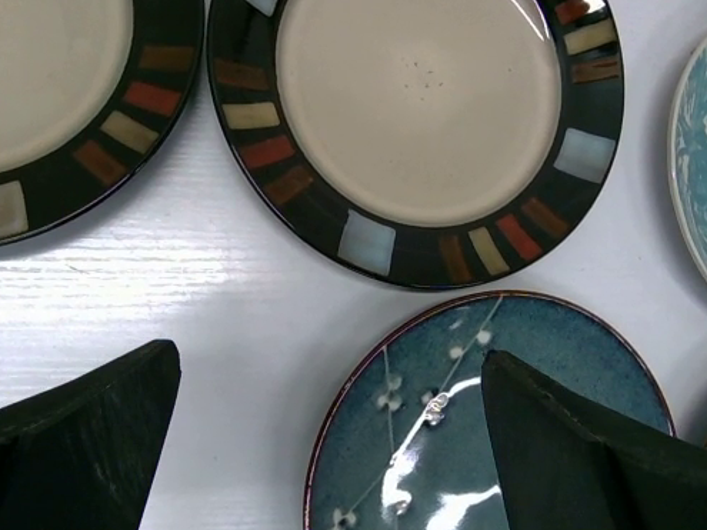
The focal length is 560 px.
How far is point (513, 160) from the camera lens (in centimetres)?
30.9

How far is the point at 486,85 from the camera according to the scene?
310mm

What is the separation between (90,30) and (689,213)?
1.091 ft

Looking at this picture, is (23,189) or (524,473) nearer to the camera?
(524,473)

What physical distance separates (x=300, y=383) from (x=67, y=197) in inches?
5.39

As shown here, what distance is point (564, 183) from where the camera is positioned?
305 mm

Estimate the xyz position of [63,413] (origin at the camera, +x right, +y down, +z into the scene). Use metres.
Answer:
(-0.048, 0.025, 0.091)

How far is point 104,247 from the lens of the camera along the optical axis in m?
0.26

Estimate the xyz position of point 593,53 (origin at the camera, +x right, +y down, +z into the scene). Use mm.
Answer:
(132, -116, 314)

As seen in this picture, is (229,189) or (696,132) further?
(696,132)

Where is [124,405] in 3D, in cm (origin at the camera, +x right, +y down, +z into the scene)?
(-4.7, 2.9, 11.4)

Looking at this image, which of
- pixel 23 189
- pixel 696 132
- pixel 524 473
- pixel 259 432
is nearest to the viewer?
pixel 524 473

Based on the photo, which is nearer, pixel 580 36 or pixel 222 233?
pixel 222 233

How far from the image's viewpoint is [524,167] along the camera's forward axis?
0.31 meters

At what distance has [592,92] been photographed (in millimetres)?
313

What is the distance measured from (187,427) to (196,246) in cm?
8.8

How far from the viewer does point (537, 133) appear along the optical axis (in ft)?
1.03

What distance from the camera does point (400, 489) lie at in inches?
11.21

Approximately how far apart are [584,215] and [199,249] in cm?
20.1

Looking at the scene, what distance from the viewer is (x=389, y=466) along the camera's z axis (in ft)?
0.93

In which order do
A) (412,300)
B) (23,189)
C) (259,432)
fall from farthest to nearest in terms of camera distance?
(412,300), (259,432), (23,189)

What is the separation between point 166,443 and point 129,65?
178 millimetres

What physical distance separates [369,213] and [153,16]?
0.443 ft
